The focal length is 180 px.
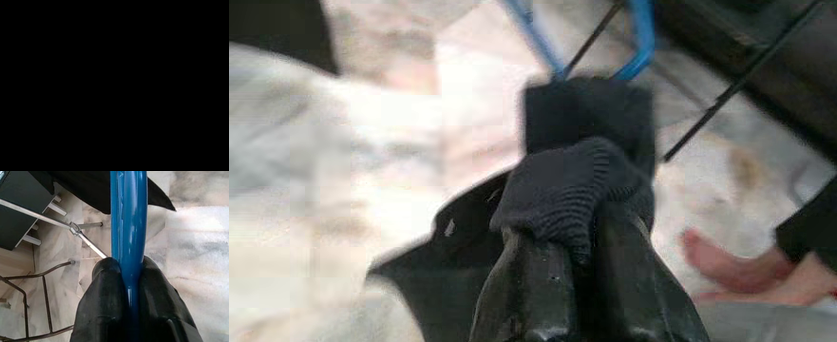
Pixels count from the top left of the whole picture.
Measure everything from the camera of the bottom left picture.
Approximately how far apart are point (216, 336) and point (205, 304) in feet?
0.37

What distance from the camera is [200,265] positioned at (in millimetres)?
744

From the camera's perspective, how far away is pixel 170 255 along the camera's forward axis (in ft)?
2.76

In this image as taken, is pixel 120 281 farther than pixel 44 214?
No

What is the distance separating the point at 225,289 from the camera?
0.66 meters

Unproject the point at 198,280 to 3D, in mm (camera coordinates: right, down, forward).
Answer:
(344, 100, 729)

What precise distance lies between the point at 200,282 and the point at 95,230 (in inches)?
30.72

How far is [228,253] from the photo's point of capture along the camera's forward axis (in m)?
0.69

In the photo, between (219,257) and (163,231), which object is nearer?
(219,257)

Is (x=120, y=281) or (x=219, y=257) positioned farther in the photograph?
(x=219, y=257)

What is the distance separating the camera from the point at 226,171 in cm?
80.5

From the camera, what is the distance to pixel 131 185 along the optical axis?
0.226 feet

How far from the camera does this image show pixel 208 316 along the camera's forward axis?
66.8 cm

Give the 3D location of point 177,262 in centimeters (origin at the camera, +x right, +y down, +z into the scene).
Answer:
(28.7, 2.7, 80.7)

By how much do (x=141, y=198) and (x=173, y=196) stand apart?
3.177 feet

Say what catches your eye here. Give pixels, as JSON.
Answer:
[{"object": "blue hanger", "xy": [129, 220]}]

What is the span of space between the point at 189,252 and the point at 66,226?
1.899 feet

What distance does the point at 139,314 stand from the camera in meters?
0.07
